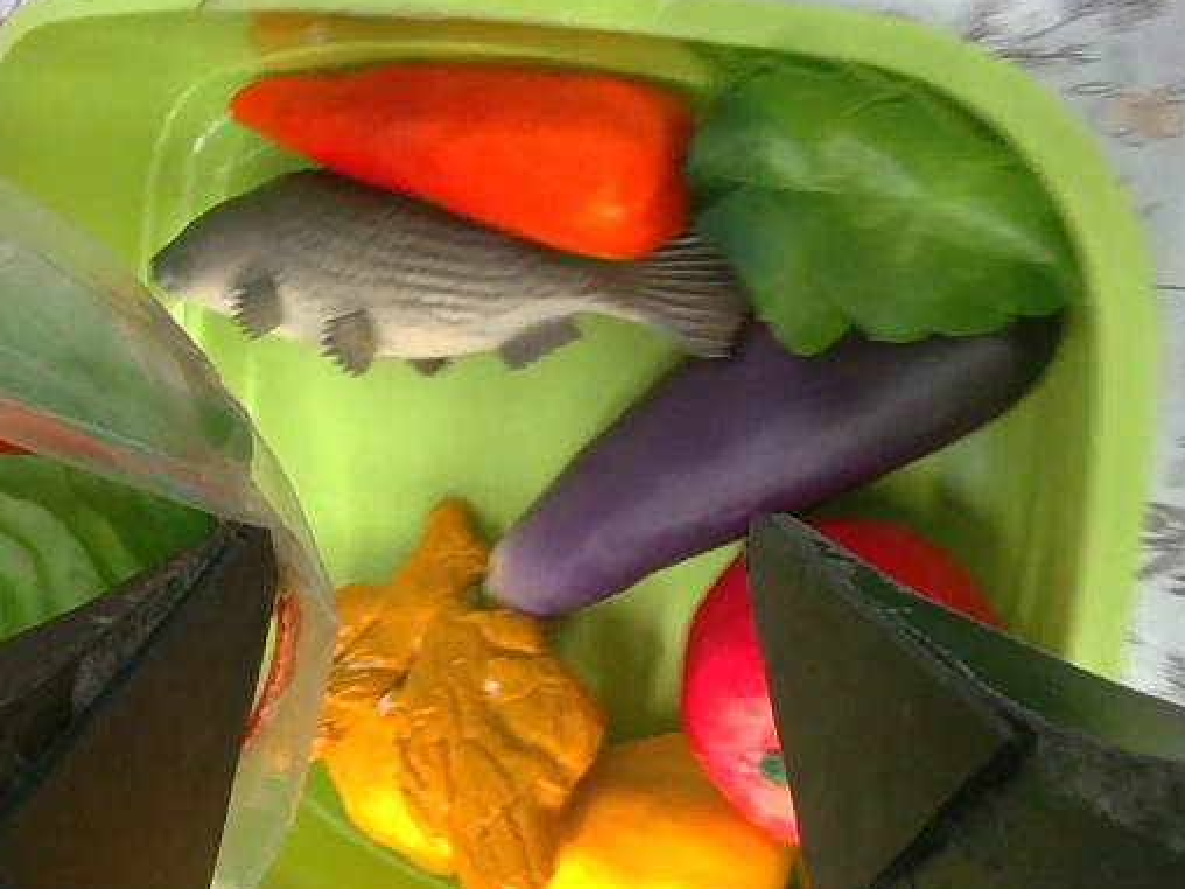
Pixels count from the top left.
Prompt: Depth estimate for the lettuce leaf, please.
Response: 21.0 cm

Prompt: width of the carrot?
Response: 3.8 cm

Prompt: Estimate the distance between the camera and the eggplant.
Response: 23.5 cm

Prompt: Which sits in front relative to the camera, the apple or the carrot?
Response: The apple

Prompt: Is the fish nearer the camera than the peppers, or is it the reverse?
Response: The peppers

